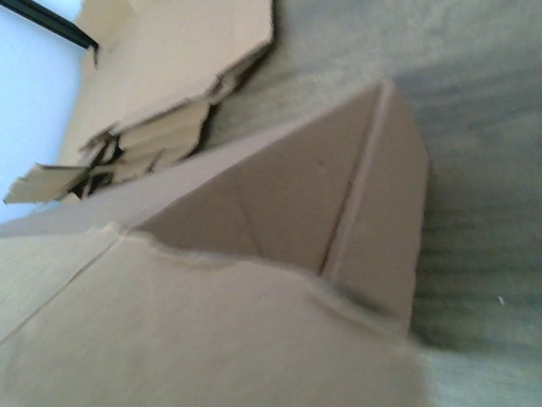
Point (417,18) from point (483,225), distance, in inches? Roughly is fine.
6 in
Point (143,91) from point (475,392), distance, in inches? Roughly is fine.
19 in
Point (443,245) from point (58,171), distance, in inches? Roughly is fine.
18 in
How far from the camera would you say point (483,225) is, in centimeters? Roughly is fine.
18 cm
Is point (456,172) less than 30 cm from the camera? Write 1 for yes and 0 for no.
1
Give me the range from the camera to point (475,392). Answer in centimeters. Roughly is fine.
17 cm
